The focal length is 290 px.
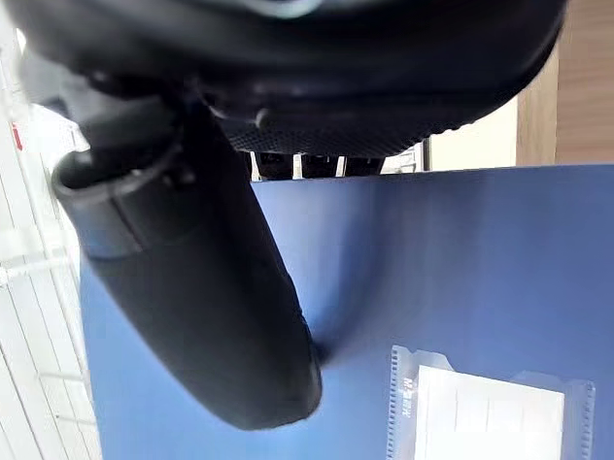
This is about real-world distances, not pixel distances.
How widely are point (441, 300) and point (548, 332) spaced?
3.1 centimetres

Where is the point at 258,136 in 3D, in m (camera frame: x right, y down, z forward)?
(-0.011, -0.022, 0.069)

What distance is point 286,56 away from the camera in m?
0.047

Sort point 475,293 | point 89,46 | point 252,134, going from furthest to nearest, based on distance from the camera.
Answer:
point 475,293, point 252,134, point 89,46

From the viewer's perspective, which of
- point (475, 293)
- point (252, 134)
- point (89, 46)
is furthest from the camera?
point (475, 293)

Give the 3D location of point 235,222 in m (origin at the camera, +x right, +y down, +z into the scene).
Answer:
(-0.015, -0.002, 0.061)

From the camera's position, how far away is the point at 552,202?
3.26 inches

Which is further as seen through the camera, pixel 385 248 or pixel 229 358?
pixel 385 248

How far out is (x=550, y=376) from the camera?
86 mm

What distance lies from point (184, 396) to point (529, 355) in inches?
5.09

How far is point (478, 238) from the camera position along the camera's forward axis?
0.090 meters

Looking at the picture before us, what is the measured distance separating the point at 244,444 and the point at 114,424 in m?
0.069

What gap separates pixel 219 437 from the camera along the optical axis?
12.7cm

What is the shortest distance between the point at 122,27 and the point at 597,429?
5.86 inches

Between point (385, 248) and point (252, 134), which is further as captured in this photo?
point (385, 248)

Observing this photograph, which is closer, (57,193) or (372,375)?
(57,193)

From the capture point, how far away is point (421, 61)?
0.157ft

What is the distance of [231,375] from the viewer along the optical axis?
7.1cm

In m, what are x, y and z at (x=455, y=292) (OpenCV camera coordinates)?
(0.047, 0.020, 0.091)

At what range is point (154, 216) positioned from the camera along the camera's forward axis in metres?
0.051

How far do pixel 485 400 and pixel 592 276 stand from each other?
0.049 m

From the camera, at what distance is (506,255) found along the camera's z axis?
8.8 cm

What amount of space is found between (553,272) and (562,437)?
0.051m
